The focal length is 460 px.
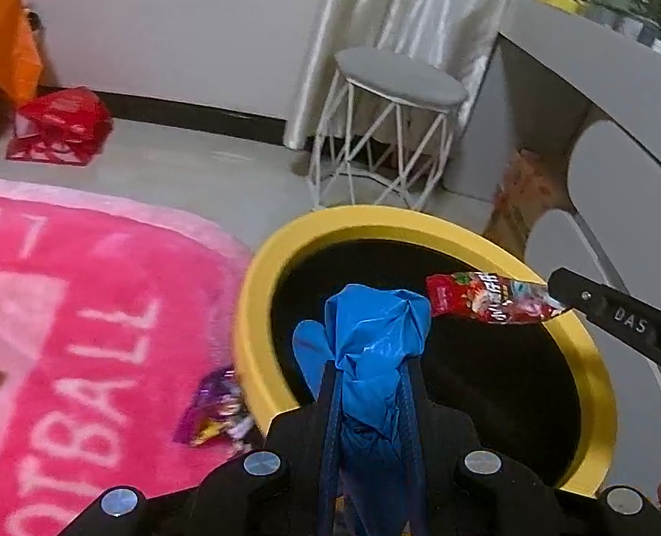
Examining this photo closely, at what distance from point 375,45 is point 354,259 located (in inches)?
42.47

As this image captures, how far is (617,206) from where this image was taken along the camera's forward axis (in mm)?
620

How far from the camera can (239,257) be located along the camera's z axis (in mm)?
373

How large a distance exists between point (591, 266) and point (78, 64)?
1665mm

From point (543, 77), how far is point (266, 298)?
54.60 inches

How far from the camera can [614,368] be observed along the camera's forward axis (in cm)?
56.4

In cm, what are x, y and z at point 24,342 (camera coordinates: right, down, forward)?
(-19.7, 4.7, 24.5)

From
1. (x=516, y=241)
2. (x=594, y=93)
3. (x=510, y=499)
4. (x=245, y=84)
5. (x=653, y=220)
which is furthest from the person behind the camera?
(x=245, y=84)

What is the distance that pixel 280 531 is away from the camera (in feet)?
0.21

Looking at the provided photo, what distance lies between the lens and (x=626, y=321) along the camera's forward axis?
0.531 ft

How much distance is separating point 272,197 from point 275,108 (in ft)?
1.15

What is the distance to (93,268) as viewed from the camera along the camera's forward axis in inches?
11.61

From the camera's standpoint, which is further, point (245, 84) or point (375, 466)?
point (245, 84)

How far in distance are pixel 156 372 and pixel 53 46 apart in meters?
1.62

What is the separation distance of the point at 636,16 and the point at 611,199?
740mm

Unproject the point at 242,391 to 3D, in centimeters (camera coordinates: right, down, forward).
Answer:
(-4.5, 6.2, 22.4)

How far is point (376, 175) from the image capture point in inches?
59.10

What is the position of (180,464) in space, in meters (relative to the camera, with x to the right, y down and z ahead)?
(-0.082, 0.105, 0.223)

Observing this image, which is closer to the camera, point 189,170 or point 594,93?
point 594,93

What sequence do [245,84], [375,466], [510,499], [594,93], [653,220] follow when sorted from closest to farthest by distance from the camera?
[510,499], [375,466], [653,220], [594,93], [245,84]

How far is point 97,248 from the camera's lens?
0.31 metres

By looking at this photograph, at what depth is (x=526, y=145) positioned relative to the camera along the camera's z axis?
143.9cm

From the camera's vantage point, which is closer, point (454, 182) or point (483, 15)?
point (483, 15)
